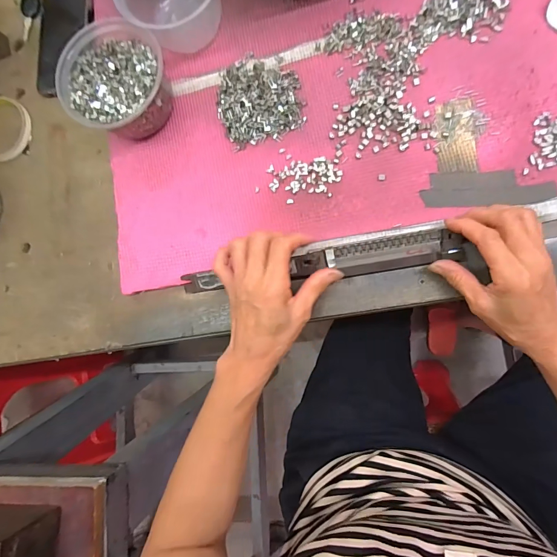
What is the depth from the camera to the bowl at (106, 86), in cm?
38.6
